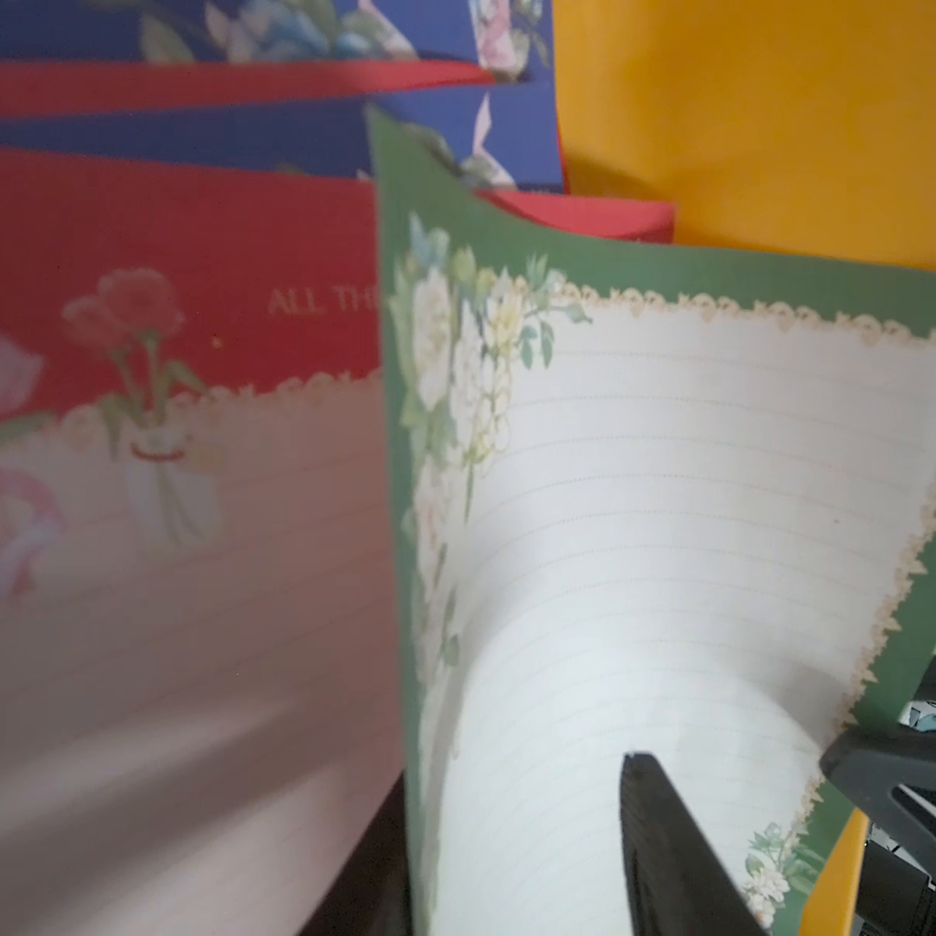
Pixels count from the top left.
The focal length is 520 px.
Q1. Test item: indicate whether the stationery paper at (712, 450) is located left or right of the gripper.
A1. right

Q2. Which one, up or down in the camera frame, makes the tool point straight at the stationery paper at (712, 450)?
A2. up

Q3. distance camera the stationery paper at (712, 450)
(in cm)
A3. 11.4 cm

